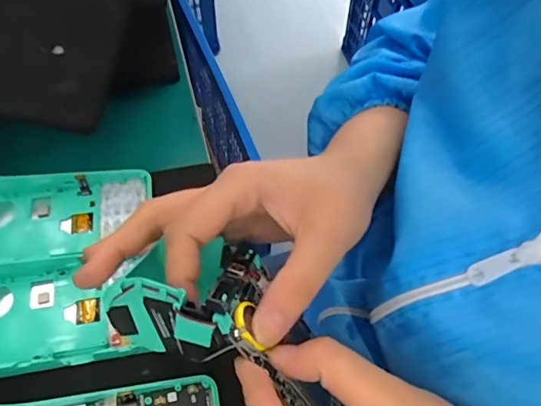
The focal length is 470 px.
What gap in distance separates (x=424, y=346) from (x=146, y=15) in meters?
0.341

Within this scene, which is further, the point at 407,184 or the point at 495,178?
the point at 407,184

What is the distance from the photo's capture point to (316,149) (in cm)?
38.6

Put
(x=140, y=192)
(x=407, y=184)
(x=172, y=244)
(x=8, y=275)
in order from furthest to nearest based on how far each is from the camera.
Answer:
(x=140, y=192), (x=8, y=275), (x=407, y=184), (x=172, y=244)

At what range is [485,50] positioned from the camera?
0.248 metres

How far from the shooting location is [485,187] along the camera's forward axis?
0.248 metres

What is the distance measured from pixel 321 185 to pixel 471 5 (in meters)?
0.119

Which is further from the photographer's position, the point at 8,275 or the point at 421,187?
the point at 8,275

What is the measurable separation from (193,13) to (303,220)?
4.657ft

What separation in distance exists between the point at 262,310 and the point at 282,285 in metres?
0.015

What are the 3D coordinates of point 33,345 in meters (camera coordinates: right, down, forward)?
(-0.161, 0.097, 0.312)

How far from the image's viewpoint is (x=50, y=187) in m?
0.379

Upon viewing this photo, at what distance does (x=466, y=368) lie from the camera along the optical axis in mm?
227

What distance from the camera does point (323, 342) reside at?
21.5 centimetres

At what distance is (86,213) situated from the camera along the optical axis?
373mm

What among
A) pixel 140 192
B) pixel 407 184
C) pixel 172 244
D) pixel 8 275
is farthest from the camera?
pixel 140 192

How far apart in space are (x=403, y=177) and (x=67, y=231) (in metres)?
0.253

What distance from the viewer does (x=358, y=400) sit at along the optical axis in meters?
0.202

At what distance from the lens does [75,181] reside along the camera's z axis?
0.378 m

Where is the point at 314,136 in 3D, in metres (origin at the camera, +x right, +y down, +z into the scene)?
(0.035, -0.053, 0.380)

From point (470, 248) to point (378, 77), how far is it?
0.152 metres

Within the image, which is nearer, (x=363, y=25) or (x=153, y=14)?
(x=153, y=14)

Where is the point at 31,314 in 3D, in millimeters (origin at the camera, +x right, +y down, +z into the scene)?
(-168, 79, 325)
